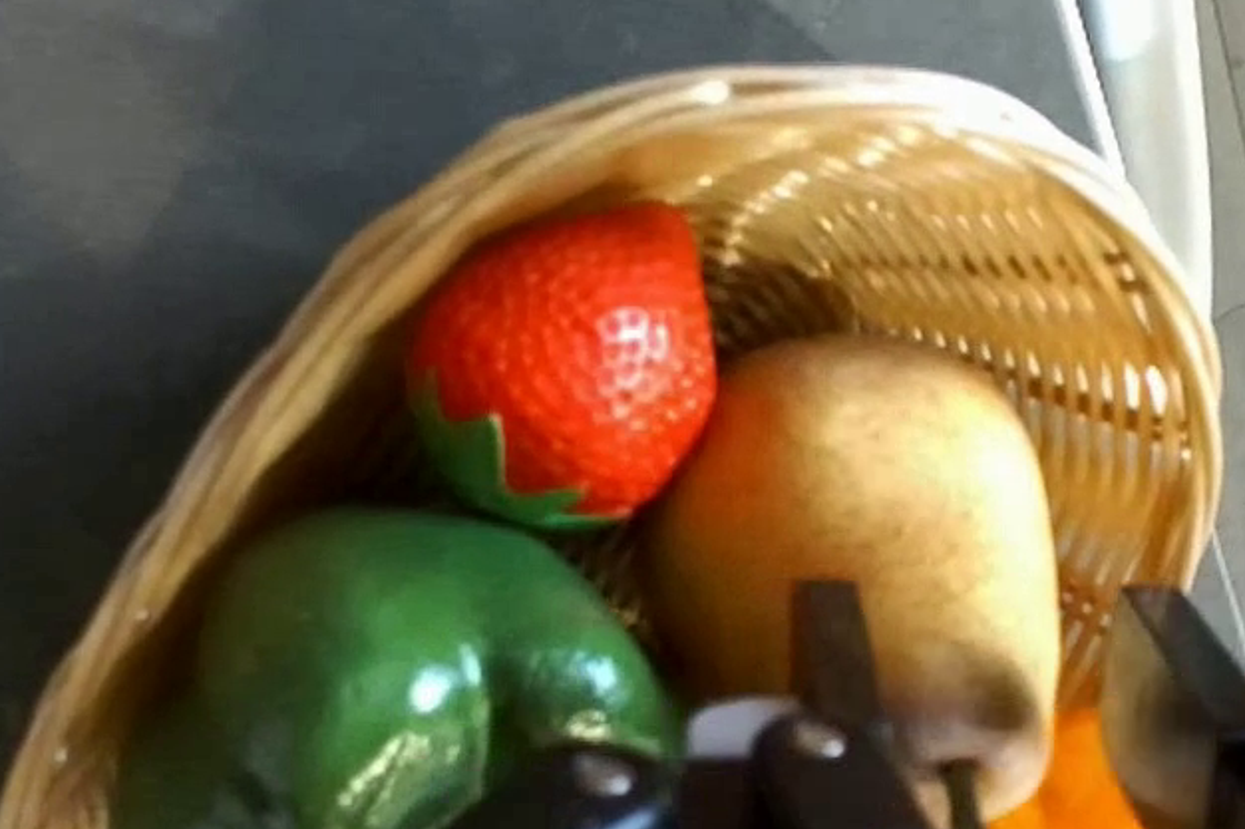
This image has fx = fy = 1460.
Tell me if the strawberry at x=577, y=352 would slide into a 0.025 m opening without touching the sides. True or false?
False

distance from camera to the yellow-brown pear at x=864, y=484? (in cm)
Somewhere near 19.6 cm.

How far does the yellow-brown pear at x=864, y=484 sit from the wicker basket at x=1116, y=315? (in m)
They're about 0.045 m apart.

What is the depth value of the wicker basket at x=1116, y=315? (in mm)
The wicker basket at x=1116, y=315 sits about 205 mm away.

